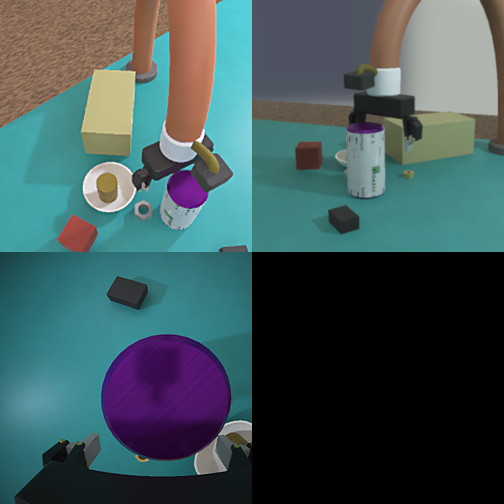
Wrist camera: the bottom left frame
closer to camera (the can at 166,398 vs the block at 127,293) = can
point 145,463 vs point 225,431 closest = point 225,431
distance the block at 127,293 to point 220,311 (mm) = 125
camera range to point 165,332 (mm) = 178
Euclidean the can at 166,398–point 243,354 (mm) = 171
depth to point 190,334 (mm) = 171
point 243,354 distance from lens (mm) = 157
